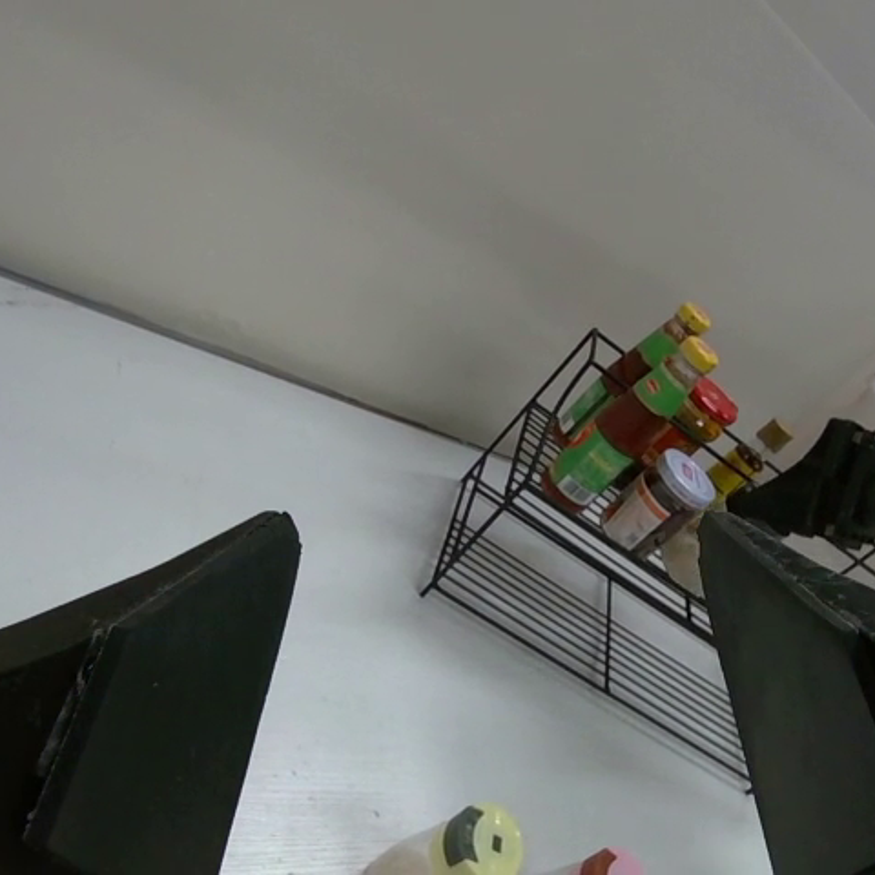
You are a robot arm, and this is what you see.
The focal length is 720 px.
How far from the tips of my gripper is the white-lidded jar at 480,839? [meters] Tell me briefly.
The white-lidded jar at 480,839 is 0.34 m away.
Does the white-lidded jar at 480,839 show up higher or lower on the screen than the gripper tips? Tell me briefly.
The white-lidded jar at 480,839 is lower in the shot.
